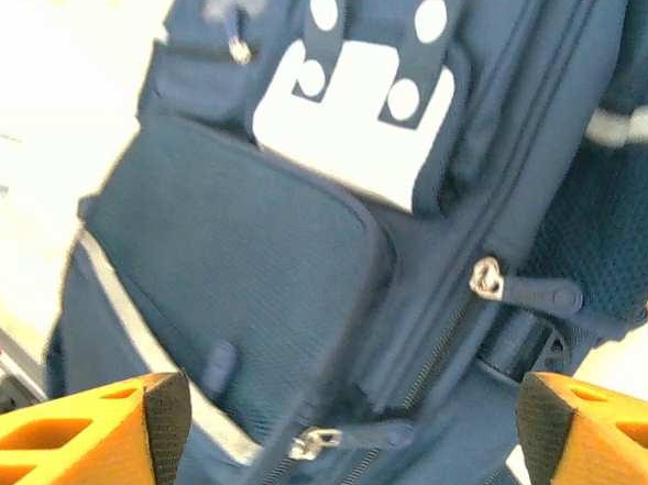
the metal zip slider at x=558, y=297 forward offset from the jaw tips along the approach axis: 0.064 m.
the metal zip slider at x=558, y=297 horizontal side vs hand: Right.
